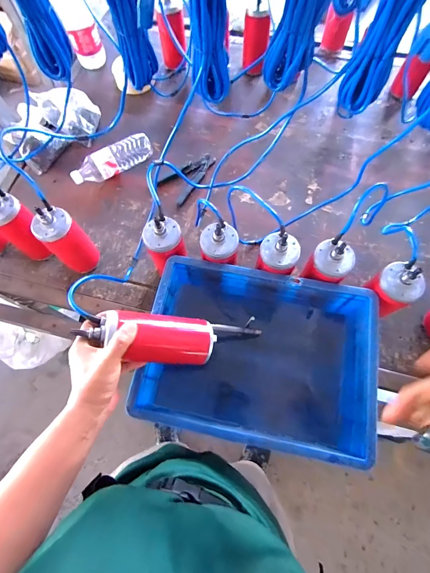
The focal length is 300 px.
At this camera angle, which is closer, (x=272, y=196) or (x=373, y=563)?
(x=272, y=196)

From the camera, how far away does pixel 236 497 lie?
42.3 centimetres

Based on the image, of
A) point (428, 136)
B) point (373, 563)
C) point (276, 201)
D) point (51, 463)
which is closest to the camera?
point (51, 463)

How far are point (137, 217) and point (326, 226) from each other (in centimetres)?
48.7

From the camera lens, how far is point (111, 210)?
2.593 ft

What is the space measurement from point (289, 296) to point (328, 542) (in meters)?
1.18

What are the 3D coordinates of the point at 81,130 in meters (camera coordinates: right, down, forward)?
(-0.384, -0.449, 0.867)

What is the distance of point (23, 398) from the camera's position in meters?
1.46

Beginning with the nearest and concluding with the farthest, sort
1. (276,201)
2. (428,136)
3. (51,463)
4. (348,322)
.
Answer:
(51,463) < (348,322) < (276,201) < (428,136)

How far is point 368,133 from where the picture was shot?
867 mm

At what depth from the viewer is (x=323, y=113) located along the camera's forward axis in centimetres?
89.6

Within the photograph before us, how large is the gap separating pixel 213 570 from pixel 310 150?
907mm

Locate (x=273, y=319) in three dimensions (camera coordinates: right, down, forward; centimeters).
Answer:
(12.5, 7.0, 63.9)

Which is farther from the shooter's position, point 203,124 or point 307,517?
point 307,517

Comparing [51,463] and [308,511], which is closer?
[51,463]

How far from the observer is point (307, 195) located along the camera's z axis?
0.80 m

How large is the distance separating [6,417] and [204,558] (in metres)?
1.57

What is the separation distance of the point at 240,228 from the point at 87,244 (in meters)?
0.38

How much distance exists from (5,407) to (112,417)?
53.9 centimetres

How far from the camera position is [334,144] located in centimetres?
86.3

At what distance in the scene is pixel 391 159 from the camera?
0.84 m

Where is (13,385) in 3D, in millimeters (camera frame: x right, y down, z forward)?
(-951, 469, 1421)

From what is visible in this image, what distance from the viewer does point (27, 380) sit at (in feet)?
4.73
